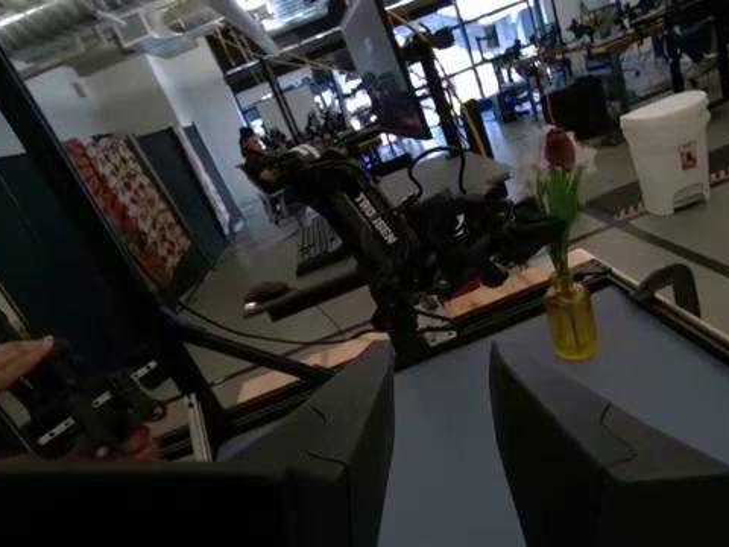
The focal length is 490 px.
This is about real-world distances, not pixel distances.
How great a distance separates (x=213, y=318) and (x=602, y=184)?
3.088 meters

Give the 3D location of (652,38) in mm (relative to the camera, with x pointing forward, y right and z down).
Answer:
(4182, 2553, -2086)

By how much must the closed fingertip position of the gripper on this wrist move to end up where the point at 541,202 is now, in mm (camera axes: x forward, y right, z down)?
(515, 210, -110)

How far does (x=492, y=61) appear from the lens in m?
4.761

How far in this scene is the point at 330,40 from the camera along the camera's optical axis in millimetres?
5290

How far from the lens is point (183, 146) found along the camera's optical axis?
215.76 inches

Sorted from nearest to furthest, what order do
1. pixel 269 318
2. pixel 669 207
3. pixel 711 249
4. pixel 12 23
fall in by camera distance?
pixel 269 318 → pixel 711 249 → pixel 669 207 → pixel 12 23

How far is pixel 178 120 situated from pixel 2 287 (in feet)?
10.322

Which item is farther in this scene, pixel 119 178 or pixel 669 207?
pixel 119 178

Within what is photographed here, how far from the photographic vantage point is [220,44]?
5390 mm

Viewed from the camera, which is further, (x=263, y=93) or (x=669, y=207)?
(x=263, y=93)

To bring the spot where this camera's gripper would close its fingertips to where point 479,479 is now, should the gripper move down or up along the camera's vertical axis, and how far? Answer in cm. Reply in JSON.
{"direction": "down", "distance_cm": 22.4}

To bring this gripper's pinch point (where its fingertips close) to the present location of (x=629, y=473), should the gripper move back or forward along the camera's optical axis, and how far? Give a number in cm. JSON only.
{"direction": "back", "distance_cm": 5.5}

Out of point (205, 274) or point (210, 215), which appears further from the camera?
point (210, 215)

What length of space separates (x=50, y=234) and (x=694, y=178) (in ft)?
12.921

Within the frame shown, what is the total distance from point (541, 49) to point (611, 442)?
17.727 feet

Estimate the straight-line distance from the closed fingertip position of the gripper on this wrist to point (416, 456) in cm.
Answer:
58.2

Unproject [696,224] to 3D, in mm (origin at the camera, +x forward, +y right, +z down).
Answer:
(2507, 1776, -265)

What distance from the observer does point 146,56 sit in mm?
5307

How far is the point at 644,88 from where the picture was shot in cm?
433.4

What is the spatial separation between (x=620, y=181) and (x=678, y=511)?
12.814 ft

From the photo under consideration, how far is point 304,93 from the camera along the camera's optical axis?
16.849 ft

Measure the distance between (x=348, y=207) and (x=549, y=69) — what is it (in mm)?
4753

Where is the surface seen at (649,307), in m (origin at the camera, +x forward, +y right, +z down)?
(0.715, 0.431, 0.052)

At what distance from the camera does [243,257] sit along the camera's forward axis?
16.987 ft

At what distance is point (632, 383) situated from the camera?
0.605 m

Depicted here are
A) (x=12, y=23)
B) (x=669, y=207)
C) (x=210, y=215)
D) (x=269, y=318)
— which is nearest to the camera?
(x=269, y=318)
